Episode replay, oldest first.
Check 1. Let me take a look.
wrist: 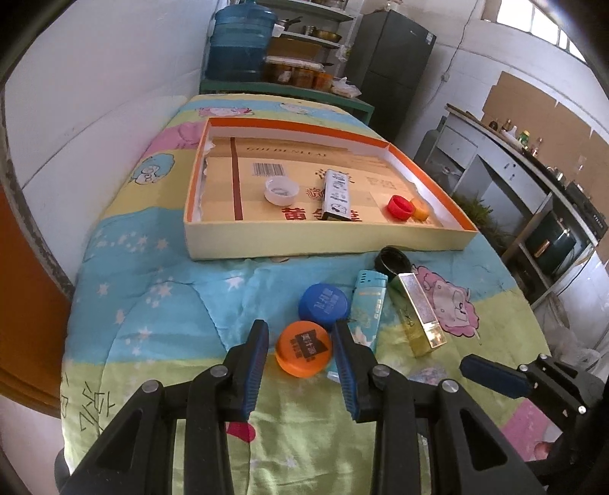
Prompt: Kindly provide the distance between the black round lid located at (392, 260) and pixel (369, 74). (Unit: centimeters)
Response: roughly 210.2 centimeters

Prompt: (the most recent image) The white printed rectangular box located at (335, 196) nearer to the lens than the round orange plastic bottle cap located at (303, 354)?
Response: nope

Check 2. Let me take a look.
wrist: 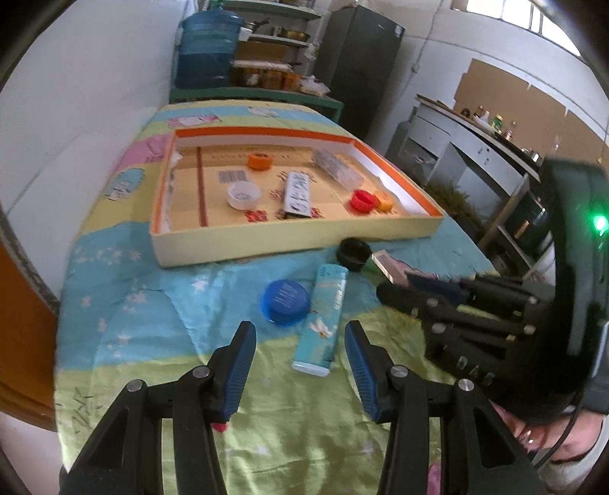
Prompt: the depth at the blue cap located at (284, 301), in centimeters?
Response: roughly 14.2 centimeters

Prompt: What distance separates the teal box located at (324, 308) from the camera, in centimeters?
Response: roughly 14.9 centimeters

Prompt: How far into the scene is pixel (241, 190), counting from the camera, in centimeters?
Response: roughly 21.1 centimeters

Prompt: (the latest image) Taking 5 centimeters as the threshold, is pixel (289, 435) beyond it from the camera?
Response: yep

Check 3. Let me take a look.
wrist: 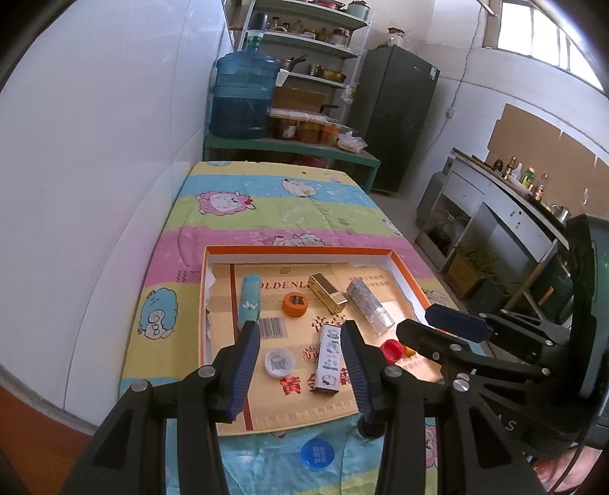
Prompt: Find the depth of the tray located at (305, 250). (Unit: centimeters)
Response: roughly 33.6 centimeters

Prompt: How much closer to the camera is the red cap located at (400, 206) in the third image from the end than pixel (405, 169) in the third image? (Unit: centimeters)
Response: 182.0 centimeters

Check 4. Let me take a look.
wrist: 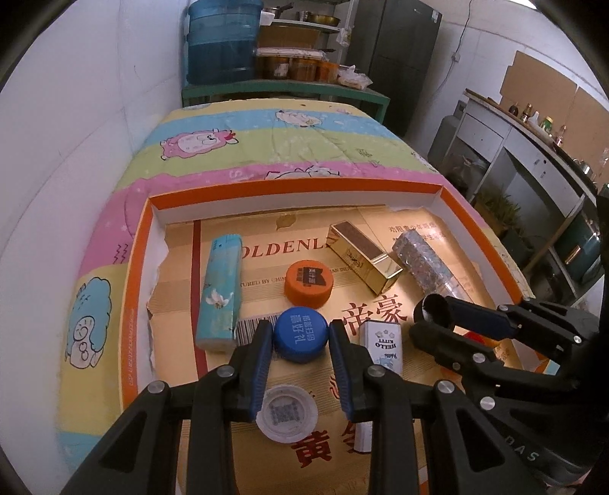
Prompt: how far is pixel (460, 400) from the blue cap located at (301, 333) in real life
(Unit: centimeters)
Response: roughly 8.3 centimeters

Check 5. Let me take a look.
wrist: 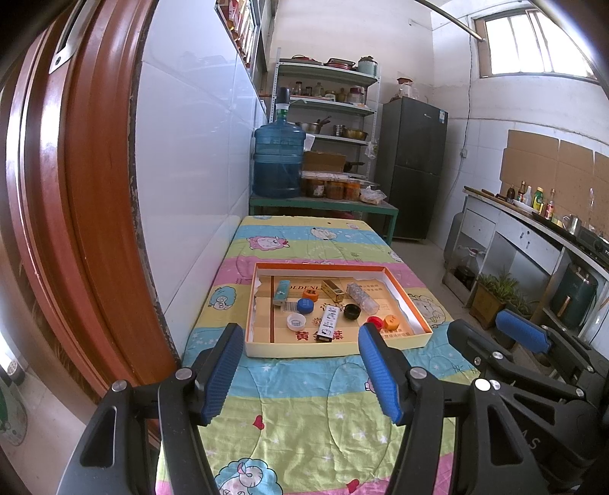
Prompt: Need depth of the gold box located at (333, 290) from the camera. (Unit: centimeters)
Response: roughly 44.2 centimeters

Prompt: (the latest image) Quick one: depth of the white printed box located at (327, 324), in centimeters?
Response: roughly 36.9 centimeters

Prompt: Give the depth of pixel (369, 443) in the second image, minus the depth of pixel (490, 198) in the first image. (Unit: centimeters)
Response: -105.8 centimeters

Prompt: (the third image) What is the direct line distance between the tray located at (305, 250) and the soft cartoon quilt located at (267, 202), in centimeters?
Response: roughly 19.5 centimeters

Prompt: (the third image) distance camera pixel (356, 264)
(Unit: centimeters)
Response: roughly 37.6 centimeters

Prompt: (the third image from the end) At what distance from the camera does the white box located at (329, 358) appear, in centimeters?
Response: roughly 22.9 centimeters

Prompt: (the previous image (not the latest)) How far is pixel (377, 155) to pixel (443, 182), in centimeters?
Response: roughly 12.0 centimeters

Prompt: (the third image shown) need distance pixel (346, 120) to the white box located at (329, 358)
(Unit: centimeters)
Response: roughly 224.7 centimeters

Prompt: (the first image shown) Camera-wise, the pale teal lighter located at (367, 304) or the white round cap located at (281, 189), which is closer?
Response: the pale teal lighter

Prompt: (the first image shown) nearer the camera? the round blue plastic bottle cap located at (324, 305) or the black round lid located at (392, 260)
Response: the round blue plastic bottle cap

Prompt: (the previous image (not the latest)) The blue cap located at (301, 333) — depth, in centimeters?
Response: roughly 11.8 centimeters

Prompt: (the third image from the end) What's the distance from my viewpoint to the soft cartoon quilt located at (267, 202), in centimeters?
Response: roughly 47.6 centimeters

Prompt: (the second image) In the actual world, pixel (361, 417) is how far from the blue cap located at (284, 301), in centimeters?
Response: roughly 8.7 centimeters

